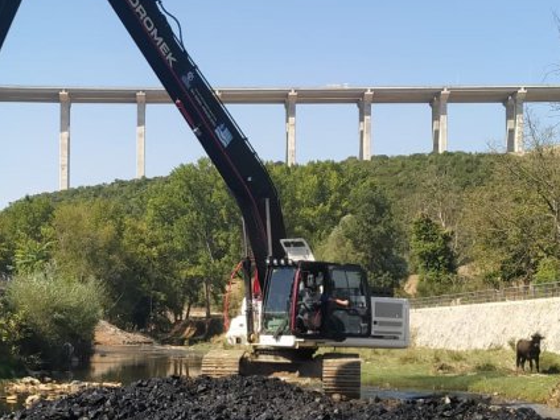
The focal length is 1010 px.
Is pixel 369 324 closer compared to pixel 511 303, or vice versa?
pixel 369 324

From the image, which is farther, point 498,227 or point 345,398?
point 498,227

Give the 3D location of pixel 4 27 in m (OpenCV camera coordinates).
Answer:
(-6.28, -4.17, 22.93)

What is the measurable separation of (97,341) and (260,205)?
4694 cm

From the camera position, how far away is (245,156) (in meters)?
24.7

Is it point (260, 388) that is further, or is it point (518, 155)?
point (518, 155)

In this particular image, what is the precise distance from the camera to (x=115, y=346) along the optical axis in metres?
69.8

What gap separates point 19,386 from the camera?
29.8 metres

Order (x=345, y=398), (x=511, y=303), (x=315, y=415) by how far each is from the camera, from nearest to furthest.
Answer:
(x=315, y=415) < (x=345, y=398) < (x=511, y=303)

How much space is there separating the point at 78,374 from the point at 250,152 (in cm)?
1755

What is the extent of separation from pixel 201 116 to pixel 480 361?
1957 centimetres

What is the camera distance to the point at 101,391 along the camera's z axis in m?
19.7

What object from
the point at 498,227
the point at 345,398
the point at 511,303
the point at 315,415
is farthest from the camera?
the point at 498,227

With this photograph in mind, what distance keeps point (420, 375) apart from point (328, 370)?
1247 cm

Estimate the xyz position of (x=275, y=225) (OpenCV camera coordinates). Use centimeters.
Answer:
(-12, 37, 2483)

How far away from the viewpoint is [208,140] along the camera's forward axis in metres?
24.6

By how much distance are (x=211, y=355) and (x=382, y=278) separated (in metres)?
55.3

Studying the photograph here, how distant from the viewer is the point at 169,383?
809 inches

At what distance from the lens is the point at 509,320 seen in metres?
47.4

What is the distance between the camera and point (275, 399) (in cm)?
1888

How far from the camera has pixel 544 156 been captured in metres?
57.5

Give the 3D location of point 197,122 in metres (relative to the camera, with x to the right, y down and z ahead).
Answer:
(-2.00, -2.13, 24.54)

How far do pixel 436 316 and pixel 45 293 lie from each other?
25863 mm
